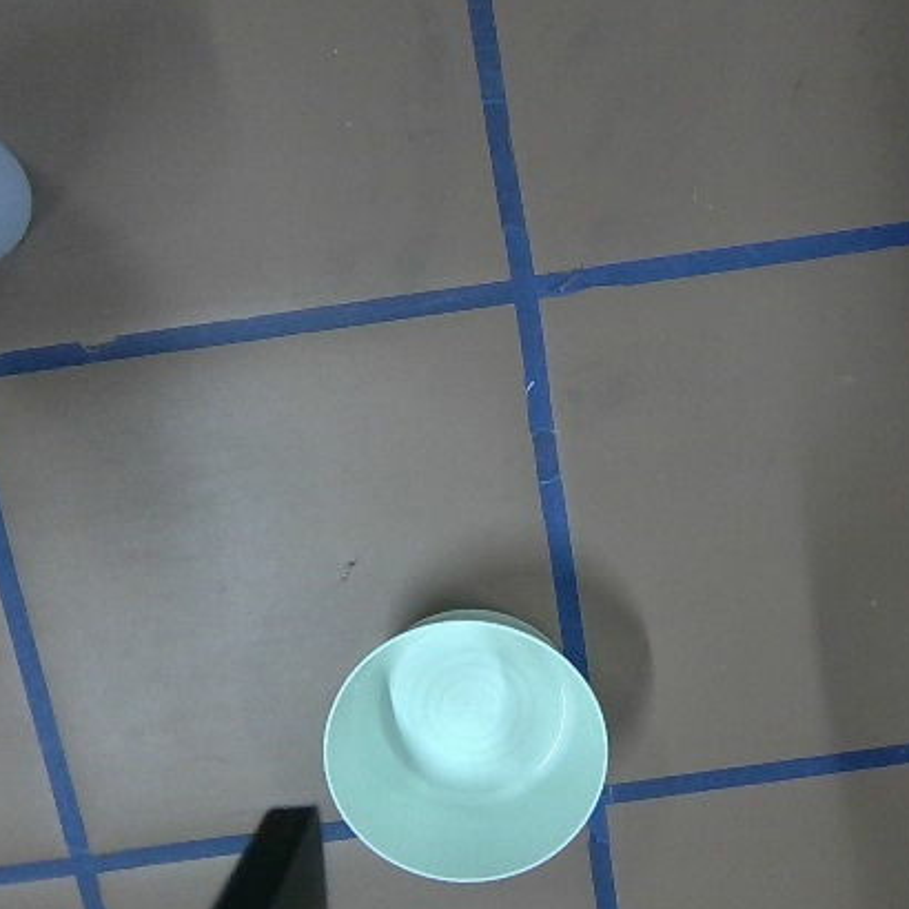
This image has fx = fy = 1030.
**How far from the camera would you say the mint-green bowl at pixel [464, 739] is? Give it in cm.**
around 47.5 cm

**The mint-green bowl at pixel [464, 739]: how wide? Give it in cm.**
around 11.6 cm

